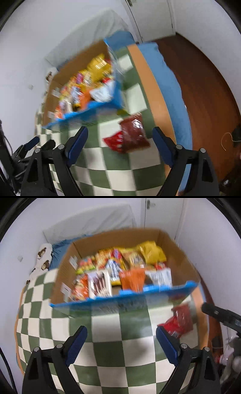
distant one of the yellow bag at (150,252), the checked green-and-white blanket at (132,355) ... The yellow bag.
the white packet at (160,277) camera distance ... 219 millimeters.
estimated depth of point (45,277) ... 294 millimeters.
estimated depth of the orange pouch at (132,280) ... 229 millimeters.
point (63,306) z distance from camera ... 161 millimeters.
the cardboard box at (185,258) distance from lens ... 176 millimeters.
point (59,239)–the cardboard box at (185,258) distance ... 1743 millimeters.
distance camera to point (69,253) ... 241 millimeters.
